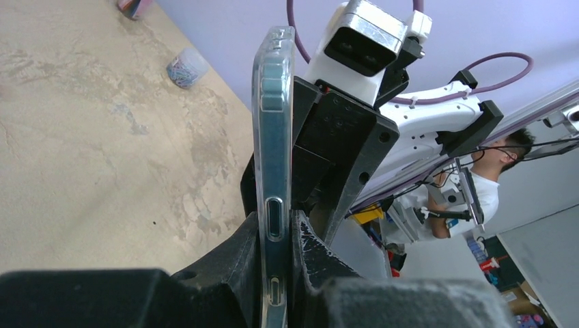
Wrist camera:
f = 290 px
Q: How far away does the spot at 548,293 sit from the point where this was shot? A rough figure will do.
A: 96 in
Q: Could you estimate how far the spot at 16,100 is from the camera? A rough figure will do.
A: 12 in
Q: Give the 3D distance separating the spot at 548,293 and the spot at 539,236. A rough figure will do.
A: 20 in
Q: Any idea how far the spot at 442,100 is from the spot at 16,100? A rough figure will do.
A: 20 in
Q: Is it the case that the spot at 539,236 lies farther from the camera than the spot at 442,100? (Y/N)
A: Y
